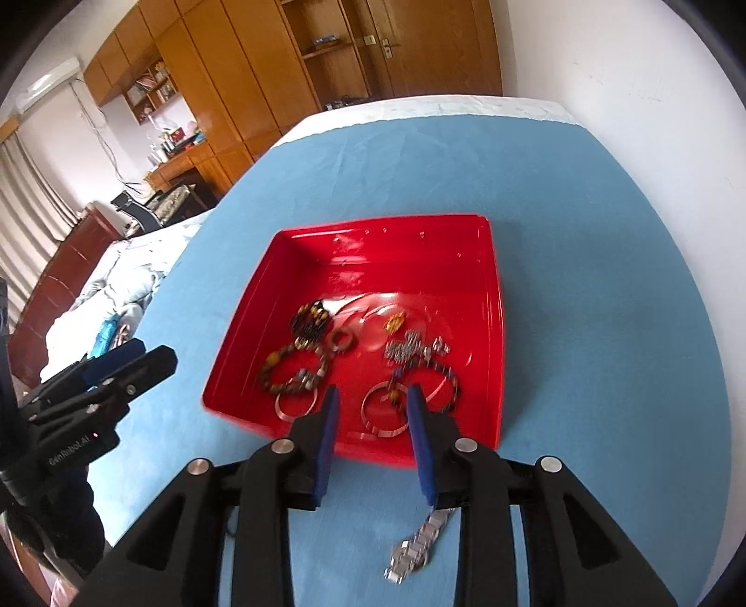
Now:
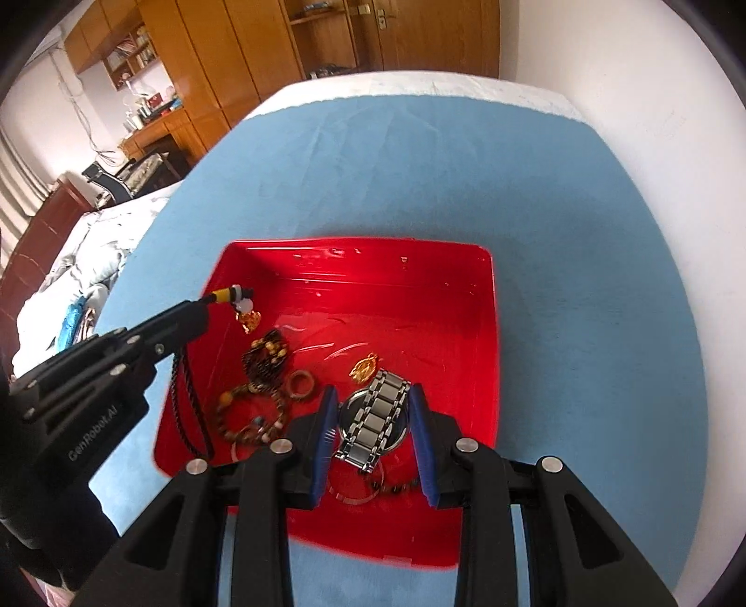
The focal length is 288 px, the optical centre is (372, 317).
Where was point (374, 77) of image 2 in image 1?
[386, 104]
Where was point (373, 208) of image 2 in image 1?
[394, 208]
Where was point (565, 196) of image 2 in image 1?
[558, 186]
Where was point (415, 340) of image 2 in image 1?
[436, 299]
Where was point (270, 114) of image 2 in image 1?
[296, 141]
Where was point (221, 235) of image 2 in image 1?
[263, 238]
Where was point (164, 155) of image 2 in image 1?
[191, 187]
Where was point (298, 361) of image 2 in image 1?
[338, 322]
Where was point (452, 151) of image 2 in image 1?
[458, 160]
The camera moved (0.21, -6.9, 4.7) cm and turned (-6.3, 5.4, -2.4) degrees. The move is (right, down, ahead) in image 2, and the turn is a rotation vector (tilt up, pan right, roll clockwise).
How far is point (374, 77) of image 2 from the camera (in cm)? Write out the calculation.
In image 1: (386, 104)
Lens distortion: too large to triangulate
Depth by eye ≈ 63.9 cm
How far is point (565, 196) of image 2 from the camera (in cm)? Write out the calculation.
In image 1: (558, 186)
Lens distortion: too large to triangulate
Depth by eye ≈ 31.8 cm
